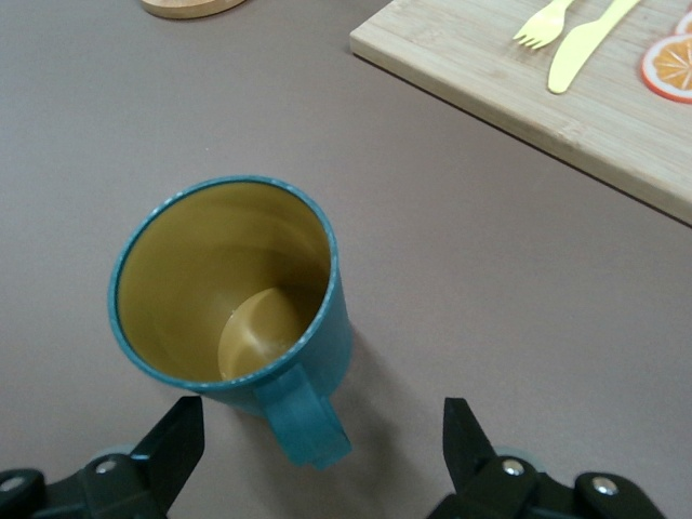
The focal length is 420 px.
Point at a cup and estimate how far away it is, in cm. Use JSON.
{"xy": [233, 292], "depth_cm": 22.9}
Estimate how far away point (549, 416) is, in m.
0.20
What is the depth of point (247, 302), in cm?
24.2
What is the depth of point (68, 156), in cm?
32.2
